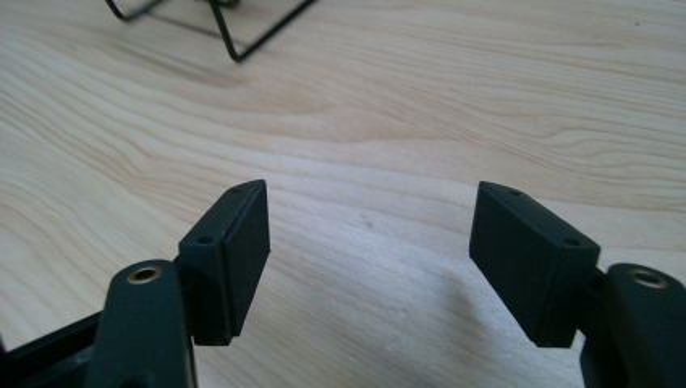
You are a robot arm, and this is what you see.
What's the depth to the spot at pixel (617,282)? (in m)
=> 0.063 m
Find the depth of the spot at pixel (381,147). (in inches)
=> 6.1 in
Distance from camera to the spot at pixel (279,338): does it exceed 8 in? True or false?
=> False
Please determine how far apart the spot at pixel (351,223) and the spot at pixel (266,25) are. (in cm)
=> 15.8 cm
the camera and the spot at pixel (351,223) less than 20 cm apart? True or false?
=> True
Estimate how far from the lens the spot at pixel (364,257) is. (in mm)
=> 125 mm
